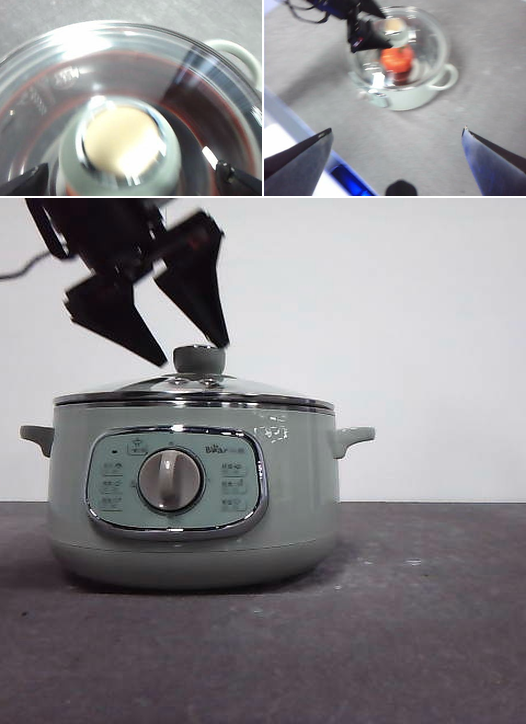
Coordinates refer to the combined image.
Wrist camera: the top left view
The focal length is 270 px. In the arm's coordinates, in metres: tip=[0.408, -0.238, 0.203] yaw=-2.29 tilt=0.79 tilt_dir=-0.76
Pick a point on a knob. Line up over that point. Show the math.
Knob: pixel (120, 151)
Spot straight below the gripper: (133, 171)
Offset right in the image ≈ -0.006 m
Offset up in the image ≈ 0.010 m
Image right, in the arm's axes = (cos(yaw), sin(yaw)) = (cos(-2.29), sin(-2.29)) = (-0.659, -0.752)
Image up, in the arm's axes = (-sin(yaw), cos(yaw)) = (0.752, -0.659)
Move = offset right × image right + offset up × image up = -0.006 × (-0.659, -0.752) + 0.010 × (0.752, -0.659) = (0.011, -0.002) m
Goal = tip + move = (0.408, -0.238) + (0.011, -0.002) = (0.419, -0.240) m
Distance to move = √(0.011² + (-0.002)²) = 0.011 m
Lined up before the move (within 0.02 m)? 0.011 < 0.02, so yes
